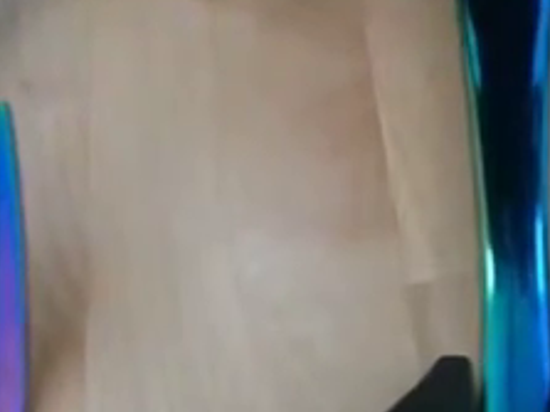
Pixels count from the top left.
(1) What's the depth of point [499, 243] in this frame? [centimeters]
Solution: 12.0 centimeters
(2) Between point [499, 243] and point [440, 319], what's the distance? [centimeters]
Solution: 1.5 centimeters
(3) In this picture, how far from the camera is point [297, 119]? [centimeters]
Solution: 14.7 centimeters
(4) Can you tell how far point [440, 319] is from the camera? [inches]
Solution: 4.8 inches
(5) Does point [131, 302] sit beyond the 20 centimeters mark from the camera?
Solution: no
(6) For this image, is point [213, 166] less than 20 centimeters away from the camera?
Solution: yes
